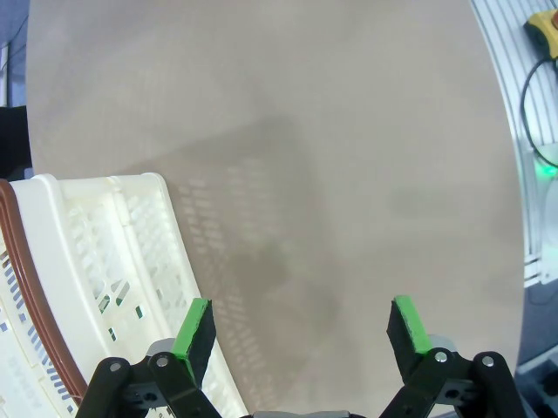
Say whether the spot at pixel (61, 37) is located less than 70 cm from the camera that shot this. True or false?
true
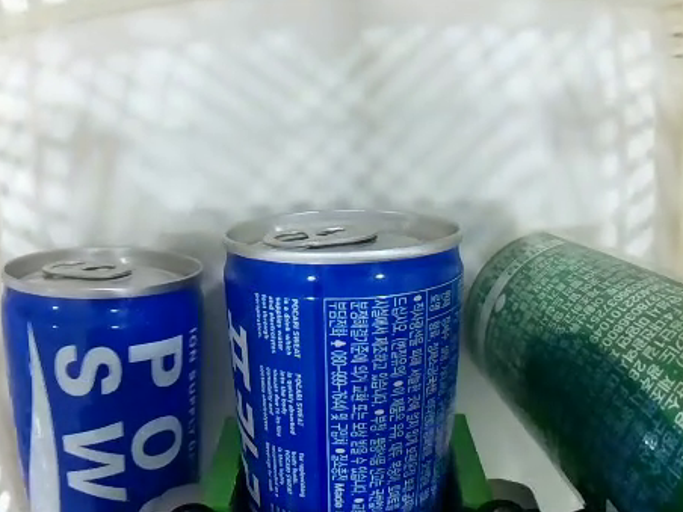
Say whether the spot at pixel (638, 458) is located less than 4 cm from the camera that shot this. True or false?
false
